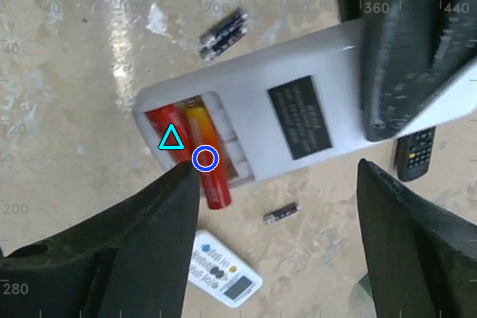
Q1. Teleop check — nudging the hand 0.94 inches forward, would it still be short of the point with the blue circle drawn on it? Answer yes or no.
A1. no

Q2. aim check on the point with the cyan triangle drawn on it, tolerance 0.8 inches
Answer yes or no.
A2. no

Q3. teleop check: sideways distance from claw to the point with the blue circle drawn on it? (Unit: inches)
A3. 1.1 left

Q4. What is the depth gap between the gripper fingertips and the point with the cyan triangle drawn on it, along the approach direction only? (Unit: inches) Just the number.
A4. 0.6

